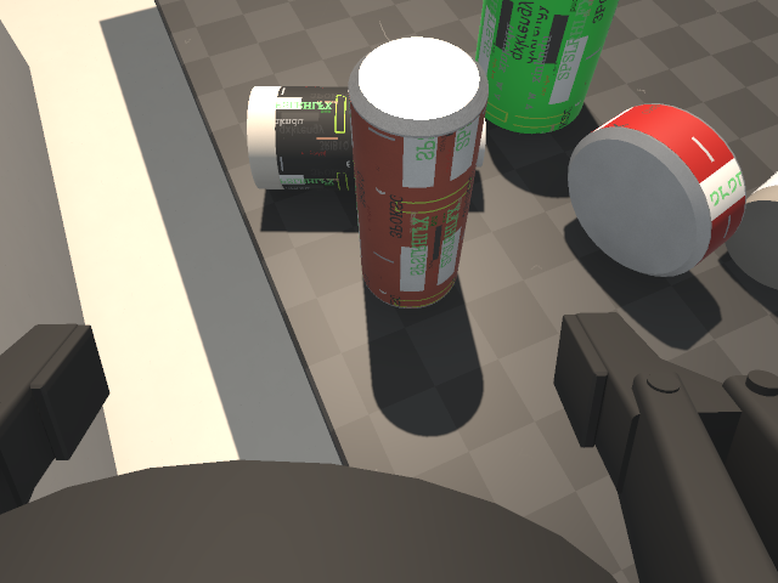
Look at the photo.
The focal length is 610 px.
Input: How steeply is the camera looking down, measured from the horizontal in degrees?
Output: roughly 59 deg
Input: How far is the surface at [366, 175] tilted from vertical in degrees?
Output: roughly 0 deg
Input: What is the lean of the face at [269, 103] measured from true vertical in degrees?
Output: roughly 85 deg
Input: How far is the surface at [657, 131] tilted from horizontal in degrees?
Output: roughly 11 deg
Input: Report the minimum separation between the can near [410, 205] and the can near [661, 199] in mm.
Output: roughly 68 mm
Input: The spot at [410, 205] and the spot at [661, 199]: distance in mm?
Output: roughly 125 mm
